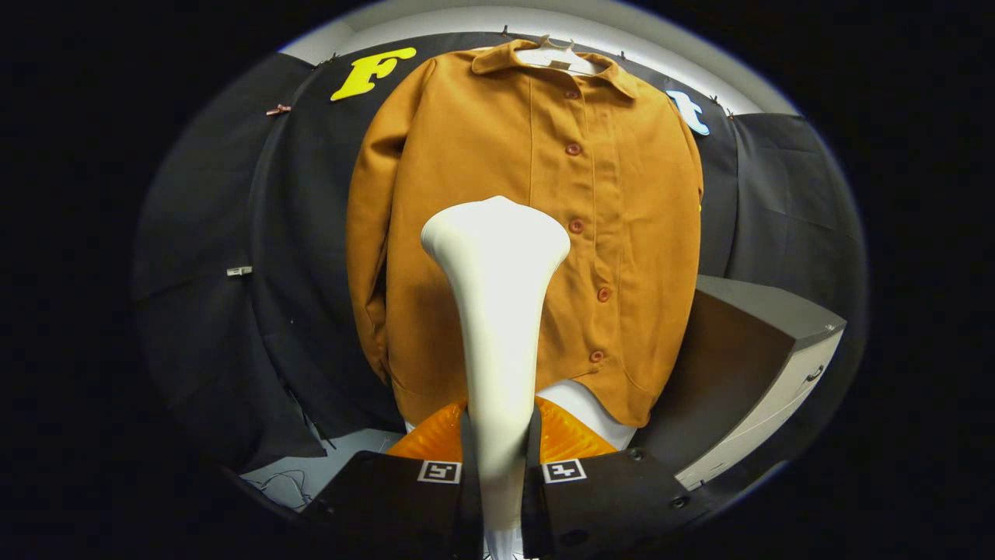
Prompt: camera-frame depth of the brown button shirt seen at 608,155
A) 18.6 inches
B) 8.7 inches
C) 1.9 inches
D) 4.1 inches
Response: B)

